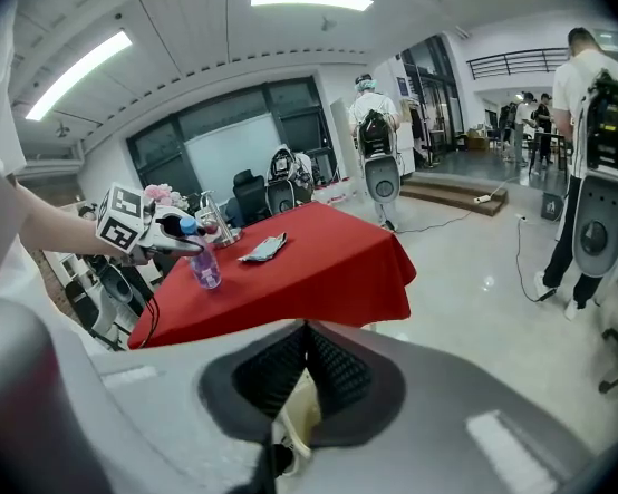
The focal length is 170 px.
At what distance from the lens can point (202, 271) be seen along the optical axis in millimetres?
369

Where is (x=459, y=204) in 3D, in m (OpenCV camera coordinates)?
(2.017, -0.549, 1.799)

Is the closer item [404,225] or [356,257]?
[356,257]

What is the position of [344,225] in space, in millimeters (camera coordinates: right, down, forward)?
(114, -69, 540)

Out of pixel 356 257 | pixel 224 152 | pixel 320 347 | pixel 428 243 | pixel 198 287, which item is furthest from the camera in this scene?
pixel 224 152

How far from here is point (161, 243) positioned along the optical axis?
243 mm

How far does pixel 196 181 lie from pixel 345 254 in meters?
3.087

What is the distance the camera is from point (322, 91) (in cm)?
236.1

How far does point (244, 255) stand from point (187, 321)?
28.3 centimetres

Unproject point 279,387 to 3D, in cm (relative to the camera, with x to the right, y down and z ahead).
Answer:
(-1.6, 8.0, 8.0)

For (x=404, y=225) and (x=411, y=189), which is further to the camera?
(x=411, y=189)

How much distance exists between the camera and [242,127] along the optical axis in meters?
2.431

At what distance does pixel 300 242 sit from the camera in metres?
0.527

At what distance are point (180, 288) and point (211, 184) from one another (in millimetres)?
2713

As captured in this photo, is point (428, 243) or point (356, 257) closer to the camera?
point (356, 257)

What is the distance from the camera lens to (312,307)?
0.401 m

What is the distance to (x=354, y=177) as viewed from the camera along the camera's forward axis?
2871 millimetres

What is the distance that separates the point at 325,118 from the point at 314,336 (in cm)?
363.9

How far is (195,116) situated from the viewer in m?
2.082

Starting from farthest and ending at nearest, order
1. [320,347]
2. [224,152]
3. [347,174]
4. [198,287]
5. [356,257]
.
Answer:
[347,174], [224,152], [198,287], [356,257], [320,347]

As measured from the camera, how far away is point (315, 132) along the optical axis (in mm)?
2857

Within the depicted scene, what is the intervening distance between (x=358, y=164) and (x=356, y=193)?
56.0 cm

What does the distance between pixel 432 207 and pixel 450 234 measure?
75.8 centimetres
